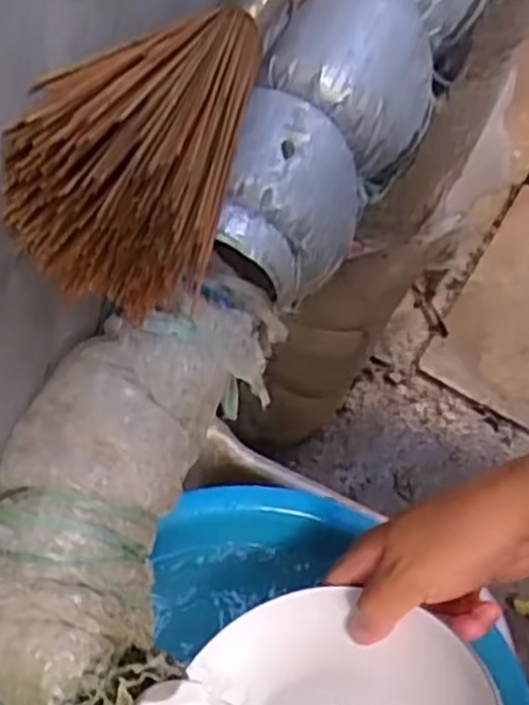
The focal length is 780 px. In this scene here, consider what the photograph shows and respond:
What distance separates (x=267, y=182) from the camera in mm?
369

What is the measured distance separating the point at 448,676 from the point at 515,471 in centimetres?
11.2

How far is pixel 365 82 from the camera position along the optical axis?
40.7 centimetres

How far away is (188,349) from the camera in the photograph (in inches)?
13.32

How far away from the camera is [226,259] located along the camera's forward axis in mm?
353

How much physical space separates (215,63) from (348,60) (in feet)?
0.358

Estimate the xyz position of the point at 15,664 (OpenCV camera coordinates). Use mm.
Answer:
(-96, 120, 274)

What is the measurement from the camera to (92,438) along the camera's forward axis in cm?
30.6

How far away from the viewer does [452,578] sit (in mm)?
409

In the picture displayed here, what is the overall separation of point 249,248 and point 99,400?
95 mm

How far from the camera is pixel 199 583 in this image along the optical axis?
1.778 feet

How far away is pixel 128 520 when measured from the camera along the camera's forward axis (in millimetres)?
306

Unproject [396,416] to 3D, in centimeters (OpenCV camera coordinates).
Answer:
(20.5, 11.2, 129.5)

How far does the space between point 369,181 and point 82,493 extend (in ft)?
0.763

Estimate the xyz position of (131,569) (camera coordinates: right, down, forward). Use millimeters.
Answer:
(-55, 90, 307)

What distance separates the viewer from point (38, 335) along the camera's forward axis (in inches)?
15.42
